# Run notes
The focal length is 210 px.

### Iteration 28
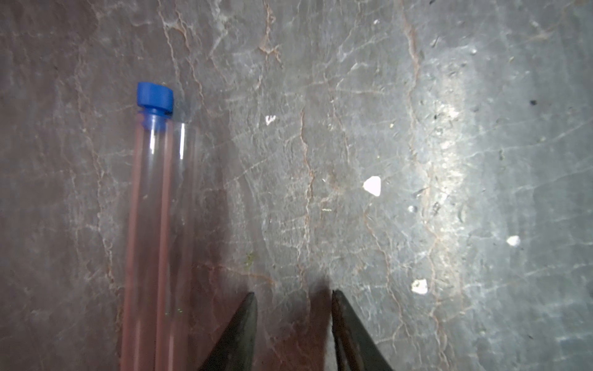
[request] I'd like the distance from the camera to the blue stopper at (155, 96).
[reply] Depth: 9.8 centimetres.
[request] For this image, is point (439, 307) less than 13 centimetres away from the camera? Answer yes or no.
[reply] Yes.

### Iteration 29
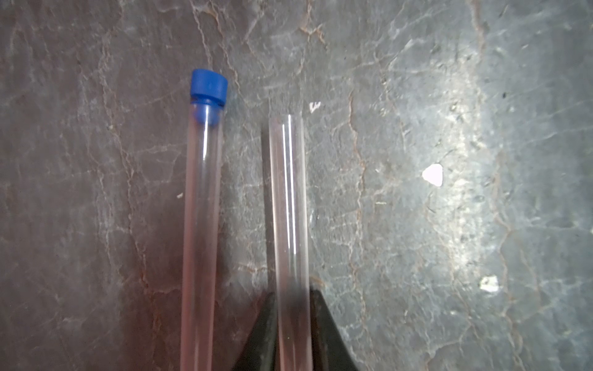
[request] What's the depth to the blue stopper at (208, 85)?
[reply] Depth: 9.1 centimetres.
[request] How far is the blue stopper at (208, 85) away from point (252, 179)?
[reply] Around 4.3 centimetres, point to point.
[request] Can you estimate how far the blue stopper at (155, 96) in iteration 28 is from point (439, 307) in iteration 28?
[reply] Around 16.1 centimetres, point to point.

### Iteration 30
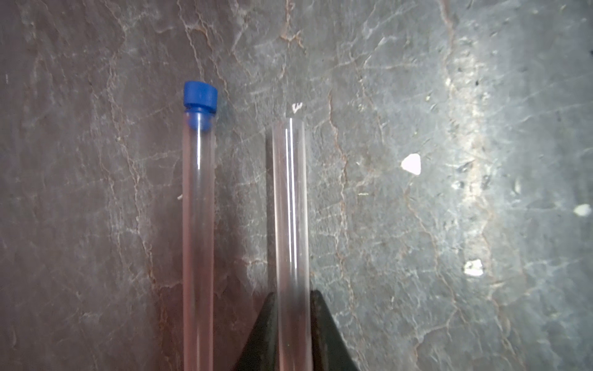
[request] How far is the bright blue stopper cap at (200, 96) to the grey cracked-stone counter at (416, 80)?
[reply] Approximately 10.1 centimetres.
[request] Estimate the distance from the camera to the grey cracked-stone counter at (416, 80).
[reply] About 9.3 centimetres.
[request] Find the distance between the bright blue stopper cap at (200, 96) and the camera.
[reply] It's 10.1 centimetres away.
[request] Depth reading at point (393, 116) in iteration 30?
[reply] Looks like 9.5 centimetres.
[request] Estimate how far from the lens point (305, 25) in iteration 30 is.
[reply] 10.3 centimetres, roughly.
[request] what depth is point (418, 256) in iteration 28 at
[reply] I'd say 9.7 centimetres.
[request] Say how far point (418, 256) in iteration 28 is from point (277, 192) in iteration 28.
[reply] My estimate is 7.3 centimetres.
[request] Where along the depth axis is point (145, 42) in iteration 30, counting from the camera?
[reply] Roughly 12.3 centimetres.
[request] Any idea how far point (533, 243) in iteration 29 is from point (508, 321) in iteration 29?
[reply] About 3.2 centimetres, straight-line.
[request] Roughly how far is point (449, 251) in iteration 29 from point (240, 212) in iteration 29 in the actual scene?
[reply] Close to 9.6 centimetres.
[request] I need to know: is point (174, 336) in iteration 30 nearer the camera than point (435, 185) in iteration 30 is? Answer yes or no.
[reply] No.
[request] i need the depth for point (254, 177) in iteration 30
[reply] That's 10.9 centimetres.
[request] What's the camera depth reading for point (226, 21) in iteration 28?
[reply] Its depth is about 11.0 centimetres.
